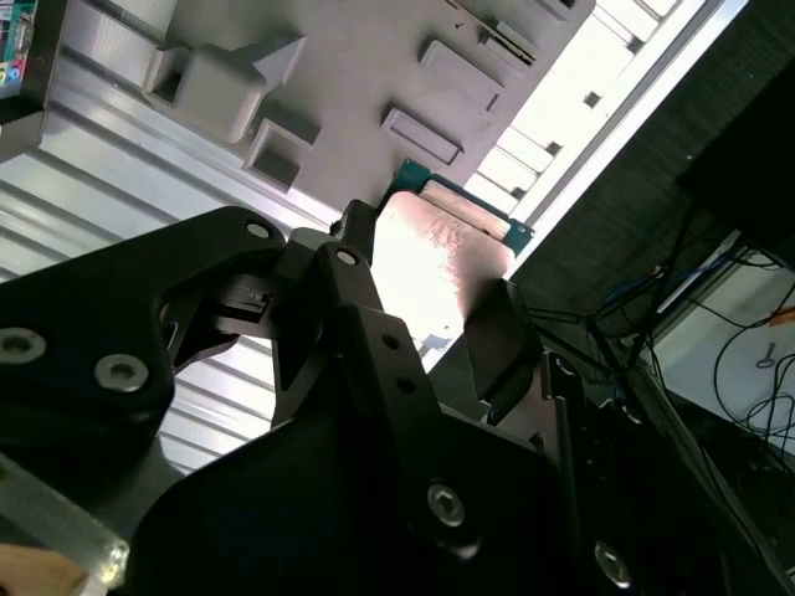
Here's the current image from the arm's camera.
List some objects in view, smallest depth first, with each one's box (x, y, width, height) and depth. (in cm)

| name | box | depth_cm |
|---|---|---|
| silver screw | [94, 354, 55, 38] | 6.5 |
| silver screw | [427, 484, 38, 44] | 6.6 |
| silver screw | [594, 541, 37, 48] | 7.0 |
| silver screw | [247, 224, 23, 14] | 10.9 |

